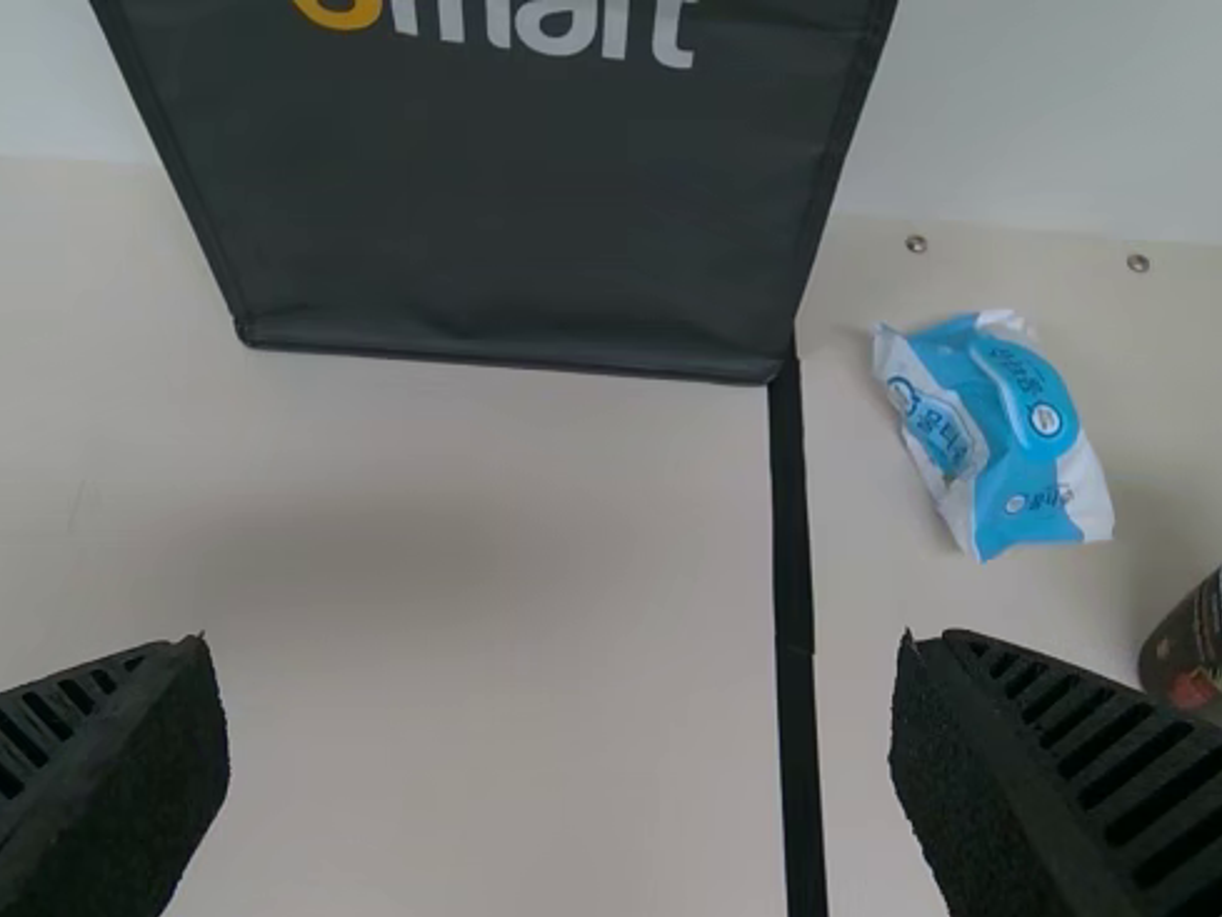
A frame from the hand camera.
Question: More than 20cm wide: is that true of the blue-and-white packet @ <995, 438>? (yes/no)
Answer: No.

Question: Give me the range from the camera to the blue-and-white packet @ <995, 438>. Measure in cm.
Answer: 46.5

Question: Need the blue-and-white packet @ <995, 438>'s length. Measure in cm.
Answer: 12.7

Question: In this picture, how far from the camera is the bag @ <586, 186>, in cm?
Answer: 42.8

